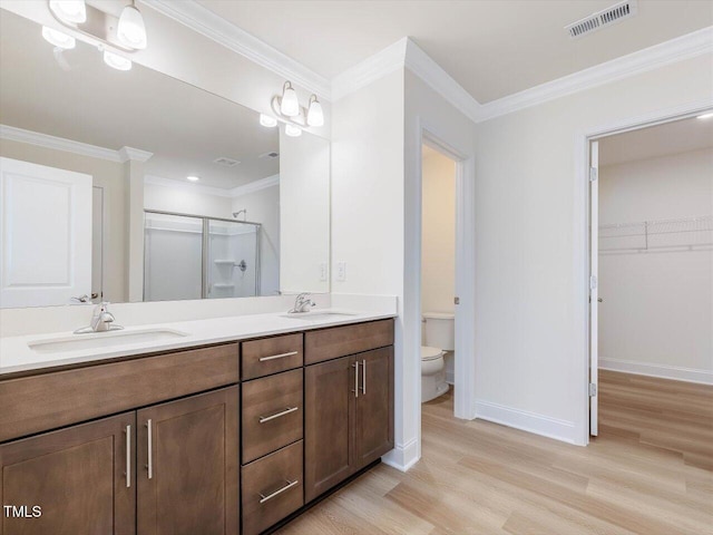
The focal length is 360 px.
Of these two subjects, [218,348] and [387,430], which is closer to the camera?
[218,348]

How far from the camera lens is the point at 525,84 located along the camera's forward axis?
250 cm

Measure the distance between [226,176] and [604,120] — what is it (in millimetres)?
2420

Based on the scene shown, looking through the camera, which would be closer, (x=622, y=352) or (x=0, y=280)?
(x=0, y=280)

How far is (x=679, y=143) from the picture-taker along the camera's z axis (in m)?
3.51

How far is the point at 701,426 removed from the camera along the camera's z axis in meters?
2.61

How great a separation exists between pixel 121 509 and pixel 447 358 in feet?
10.4

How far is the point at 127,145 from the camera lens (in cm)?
167

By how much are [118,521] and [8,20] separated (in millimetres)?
1815

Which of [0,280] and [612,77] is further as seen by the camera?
[612,77]

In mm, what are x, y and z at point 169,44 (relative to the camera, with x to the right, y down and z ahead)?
(-903, -1081, 1721)

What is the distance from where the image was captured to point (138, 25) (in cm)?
151

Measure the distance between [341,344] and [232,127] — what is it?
137 centimetres

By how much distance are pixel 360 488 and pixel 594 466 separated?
139 cm

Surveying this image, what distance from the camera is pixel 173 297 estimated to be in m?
1.77

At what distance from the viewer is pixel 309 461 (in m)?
1.61

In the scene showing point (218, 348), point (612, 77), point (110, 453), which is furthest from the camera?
point (612, 77)

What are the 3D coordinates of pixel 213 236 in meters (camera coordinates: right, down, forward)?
(-0.80, -0.17, 1.98)

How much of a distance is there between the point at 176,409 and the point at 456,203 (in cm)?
242

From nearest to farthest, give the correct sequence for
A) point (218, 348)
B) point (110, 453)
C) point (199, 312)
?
point (110, 453) < point (218, 348) < point (199, 312)

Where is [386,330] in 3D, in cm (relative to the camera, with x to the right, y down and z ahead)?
(17, 36, 205)

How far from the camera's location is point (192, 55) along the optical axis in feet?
5.91

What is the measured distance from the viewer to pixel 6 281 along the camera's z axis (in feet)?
4.33
